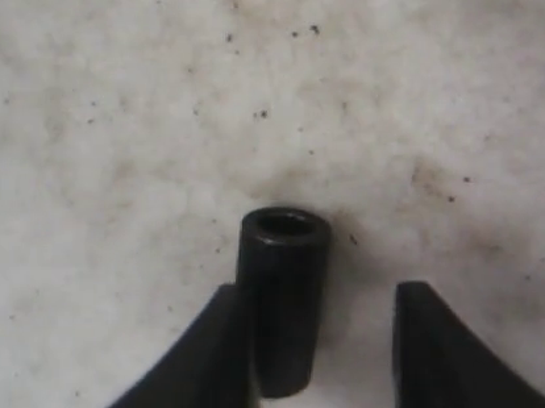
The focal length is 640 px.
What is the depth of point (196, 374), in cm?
8.3
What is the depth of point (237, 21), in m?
0.125
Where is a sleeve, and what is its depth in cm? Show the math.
Pixel: (283, 299)
Edge pixels: (266, 398), (289, 207)
Apparent size = √((289 − 266)² + (398 − 207)²) = 192 px
Real size ≈ 3.7 cm
Depth = focal length × real size / apparent size = 640 × 3.7 / 192 = 12.3 cm
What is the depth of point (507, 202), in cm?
12.4
